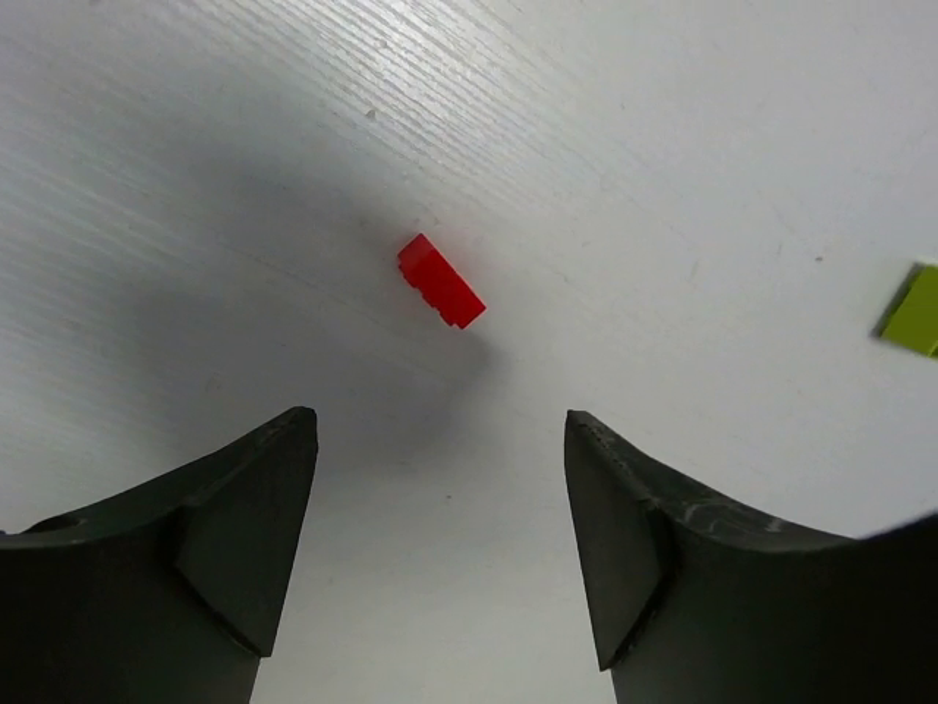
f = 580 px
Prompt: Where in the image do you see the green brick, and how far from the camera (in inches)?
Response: (x=916, y=310), 8.6 inches

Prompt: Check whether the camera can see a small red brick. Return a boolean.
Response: true

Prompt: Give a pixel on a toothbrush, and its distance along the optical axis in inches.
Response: no toothbrush in view

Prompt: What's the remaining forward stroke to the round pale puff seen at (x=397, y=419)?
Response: can't see any round pale puff

